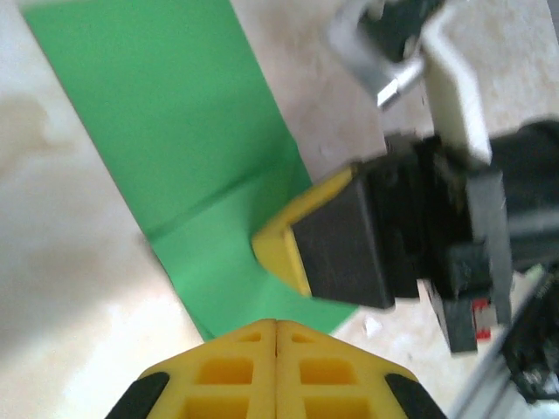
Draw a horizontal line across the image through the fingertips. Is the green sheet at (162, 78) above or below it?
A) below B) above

B

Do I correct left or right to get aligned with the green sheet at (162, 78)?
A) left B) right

A

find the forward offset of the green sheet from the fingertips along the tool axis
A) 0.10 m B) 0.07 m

A

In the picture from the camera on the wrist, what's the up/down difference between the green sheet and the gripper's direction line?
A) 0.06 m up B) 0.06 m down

A

